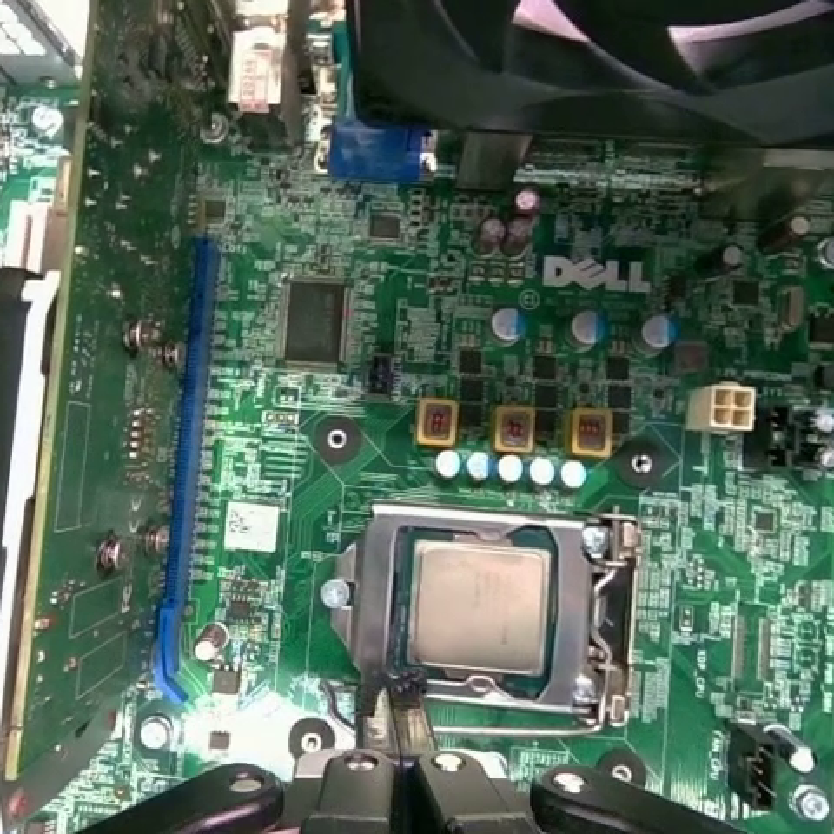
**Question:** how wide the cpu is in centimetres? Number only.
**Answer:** 3.2

